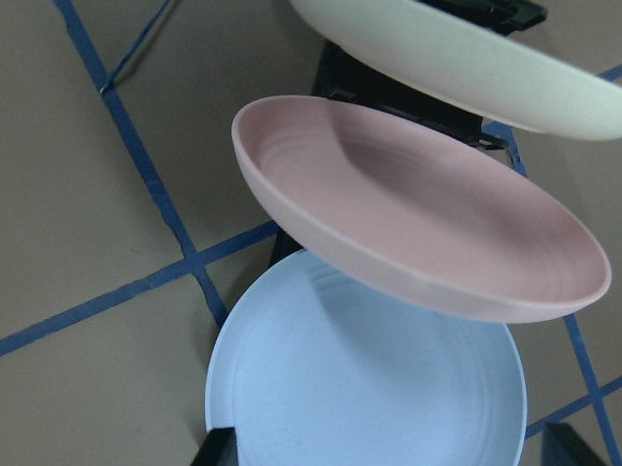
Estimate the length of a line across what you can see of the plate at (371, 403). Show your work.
True size ~ 20.8 cm
Opposite edges: (207, 383), (523, 383)
Size in the image = 523 - 207 = 316 px
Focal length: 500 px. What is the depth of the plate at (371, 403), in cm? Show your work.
Depth = focal length * true size / size in the image = 500 * 20.8 / 316 = 32.9 cm
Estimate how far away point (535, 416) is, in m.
0.40
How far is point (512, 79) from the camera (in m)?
0.18
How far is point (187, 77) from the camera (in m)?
0.31
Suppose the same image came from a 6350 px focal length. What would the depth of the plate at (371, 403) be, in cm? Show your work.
Depth = focal length * true size / size in the image = 6350 * 20.8 / 316 = 418.0 cm
